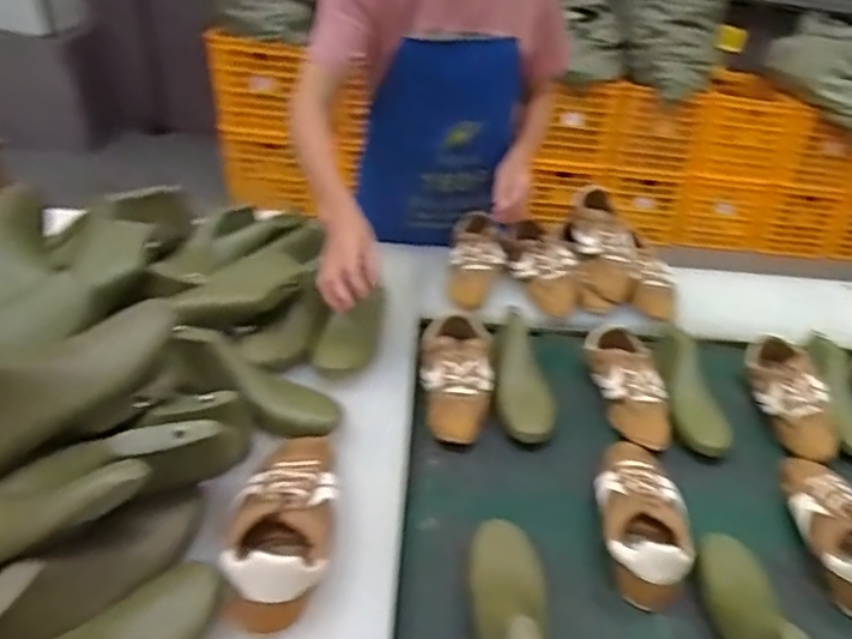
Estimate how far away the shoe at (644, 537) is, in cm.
87.8
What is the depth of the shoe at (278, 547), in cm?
72.3
